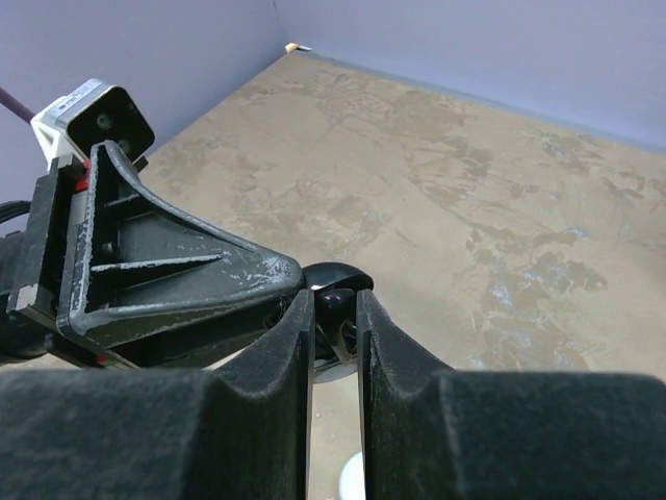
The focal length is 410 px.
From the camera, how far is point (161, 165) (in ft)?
1.963

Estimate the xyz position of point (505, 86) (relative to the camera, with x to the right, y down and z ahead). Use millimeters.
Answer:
(213, -217, 524)

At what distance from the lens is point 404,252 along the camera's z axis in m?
0.419

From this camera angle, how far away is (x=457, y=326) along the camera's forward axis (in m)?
0.361

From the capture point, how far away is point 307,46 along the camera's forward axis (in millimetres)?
733

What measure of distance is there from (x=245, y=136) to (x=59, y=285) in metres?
0.483

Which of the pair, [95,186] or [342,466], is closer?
[95,186]

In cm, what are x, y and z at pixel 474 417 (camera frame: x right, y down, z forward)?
(1.1, 1.3, 3.2)

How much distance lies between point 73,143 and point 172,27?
50.2 centimetres

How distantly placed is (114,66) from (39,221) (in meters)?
0.517

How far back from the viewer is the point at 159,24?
59.2cm

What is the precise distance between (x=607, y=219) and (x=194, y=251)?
39.3cm

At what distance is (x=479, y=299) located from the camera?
372mm

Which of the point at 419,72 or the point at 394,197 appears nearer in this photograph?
the point at 394,197

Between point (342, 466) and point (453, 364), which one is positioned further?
point (453, 364)

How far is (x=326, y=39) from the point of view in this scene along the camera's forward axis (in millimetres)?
689

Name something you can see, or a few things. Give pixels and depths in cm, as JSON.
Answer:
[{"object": "case", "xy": [338, 278], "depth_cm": 15.1}, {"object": "disc", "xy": [354, 481], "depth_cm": 28.7}, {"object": "small black earbud", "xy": [338, 305], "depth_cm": 14.7}]

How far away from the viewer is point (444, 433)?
3.4 centimetres
